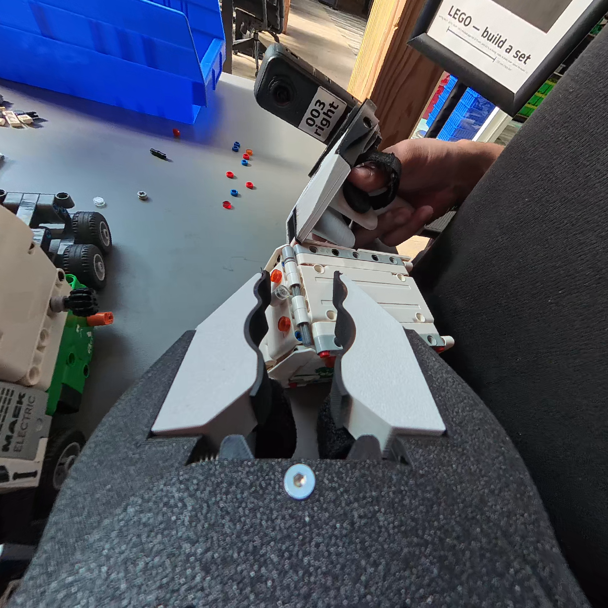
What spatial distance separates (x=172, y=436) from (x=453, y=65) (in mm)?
679

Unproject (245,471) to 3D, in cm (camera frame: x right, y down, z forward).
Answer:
(-1.2, 3.4, 5.1)

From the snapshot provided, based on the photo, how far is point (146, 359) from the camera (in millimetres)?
161

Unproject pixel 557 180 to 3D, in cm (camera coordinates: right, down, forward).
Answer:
(15.6, -7.6, 15.7)

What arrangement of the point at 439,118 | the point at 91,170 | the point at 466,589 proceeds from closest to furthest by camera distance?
1. the point at 466,589
2. the point at 91,170
3. the point at 439,118

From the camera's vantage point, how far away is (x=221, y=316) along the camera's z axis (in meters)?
0.101

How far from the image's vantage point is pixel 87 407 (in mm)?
140

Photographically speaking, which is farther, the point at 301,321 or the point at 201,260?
the point at 201,260

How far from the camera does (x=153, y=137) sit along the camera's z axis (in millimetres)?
294

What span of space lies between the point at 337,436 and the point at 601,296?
0.161 meters

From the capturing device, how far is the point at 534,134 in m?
0.176

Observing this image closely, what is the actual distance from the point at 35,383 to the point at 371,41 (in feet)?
2.843

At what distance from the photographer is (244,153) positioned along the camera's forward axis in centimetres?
31.9

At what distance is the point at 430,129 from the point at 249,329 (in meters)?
0.660

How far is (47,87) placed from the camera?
0.955 ft

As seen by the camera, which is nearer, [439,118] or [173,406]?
[173,406]

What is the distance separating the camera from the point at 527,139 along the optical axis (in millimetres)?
181

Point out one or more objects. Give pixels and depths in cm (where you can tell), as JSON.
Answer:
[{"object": "studs", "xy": [234, 193], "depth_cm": 27.1}, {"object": "white box", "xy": [369, 287]}, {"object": "grey table", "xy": [171, 237], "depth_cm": 22.0}, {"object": "truck", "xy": [29, 322], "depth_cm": 9.7}]
